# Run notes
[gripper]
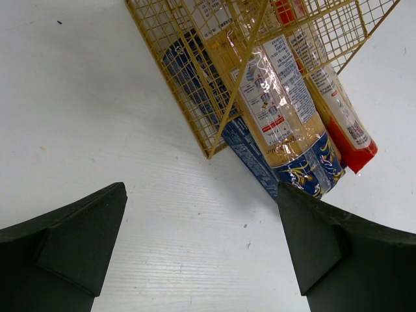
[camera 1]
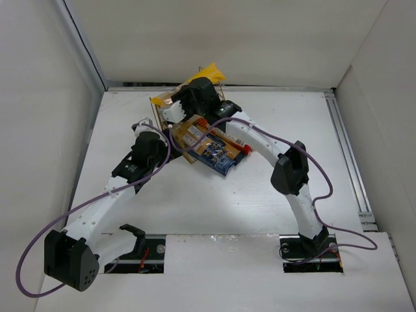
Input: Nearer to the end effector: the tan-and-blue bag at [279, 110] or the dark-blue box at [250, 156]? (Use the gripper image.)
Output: The tan-and-blue bag.
